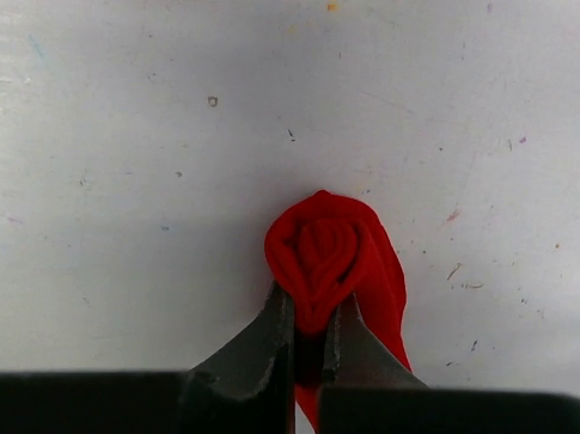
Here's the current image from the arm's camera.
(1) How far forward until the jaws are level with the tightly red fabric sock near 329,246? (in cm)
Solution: 0.8 centimeters ahead.
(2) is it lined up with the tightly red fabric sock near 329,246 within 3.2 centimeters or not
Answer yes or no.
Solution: yes
